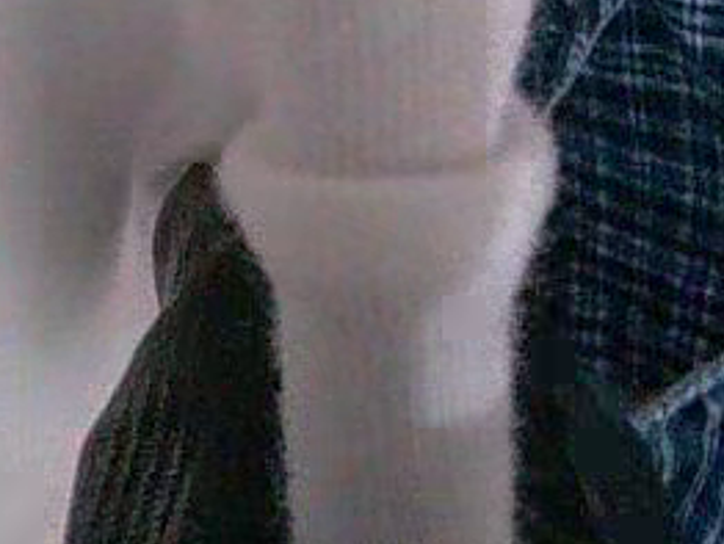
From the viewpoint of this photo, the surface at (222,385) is 7 centimeters away.
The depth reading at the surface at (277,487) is 6 centimeters.
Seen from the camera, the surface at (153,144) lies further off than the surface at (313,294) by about 3 centimeters.
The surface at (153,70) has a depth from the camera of 8 centimeters.
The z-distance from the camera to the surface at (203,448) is 6 centimeters.
